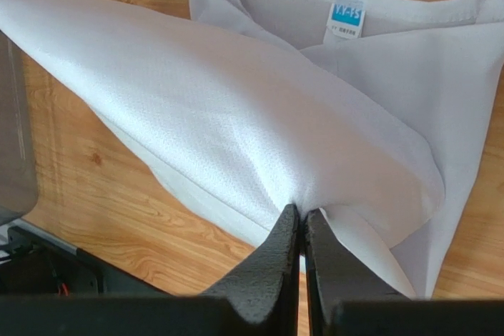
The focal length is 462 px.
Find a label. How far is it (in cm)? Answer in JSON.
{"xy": [347, 17], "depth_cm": 28.7}
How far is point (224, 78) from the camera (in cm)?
17.8
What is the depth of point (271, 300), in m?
0.073
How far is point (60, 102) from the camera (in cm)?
49.1
